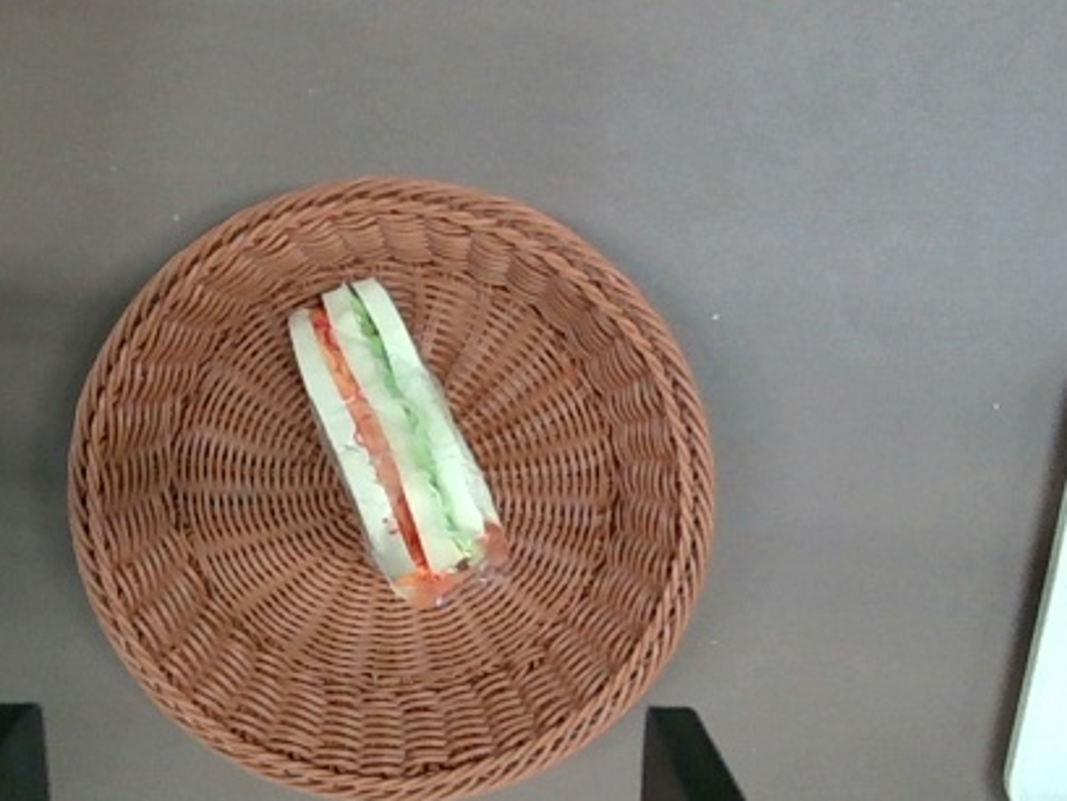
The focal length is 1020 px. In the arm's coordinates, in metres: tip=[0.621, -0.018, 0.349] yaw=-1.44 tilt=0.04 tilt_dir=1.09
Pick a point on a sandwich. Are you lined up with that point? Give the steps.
Sandwich: at (388, 438)
Spot straight below the gripper: (415, 431)
Gap right in the picture ≈ -0.012 m
Gap up in the picture ≈ -0.004 m
Picture right, in the arm's axes = (cos(yaw), sin(yaw)) = (cos(-1.44), sin(-1.44)) = (0.130, -0.991)
Picture up, in the arm's axes = (-sin(yaw), cos(yaw)) = (0.991, 0.130)
Move = gap right · picture right + gap up · picture up = -0.012 · (0.130, -0.991) + (-0.004) · (0.991, 0.130) = (-0.006, 0.011) m
Target = tip + move = (0.621, -0.018) + (-0.006, 0.011) = (0.615, -0.007) m
Distance to move = √((-0.006)² + 0.011²) = 0.013 m
Lined up (within 0.02 m)? 0.013 < 0.02, so yes
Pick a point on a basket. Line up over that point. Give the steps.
Basket: at (189, 537)
Spot straight below the gripper: (415, 431)
Gap right in the picture ≈ -0.117 m
Gap up in the picture ≈ -0.067 m
Picture right, in the arm's axes = (cos(yaw), sin(yaw)) = (cos(-1.44), sin(-1.44)) = (0.130, -0.991)
Picture up, in the arm's axes = (-sin(yaw), cos(yaw)) = (0.991, 0.130)
Move = gap right · picture right + gap up · picture up = -0.117 · (0.130, -0.991) + (-0.067) · (0.991, 0.130) = (-0.082, 0.107) m
Target = tip + move = (0.621, -0.018) + (-0.082, 0.107) = (0.539, 0.089) m
Distance to move = √((-0.082)² + 0.107²) = 0.135 m
Already lined up (within 0.02 m)? 0.135 ≥ 0.02, so no
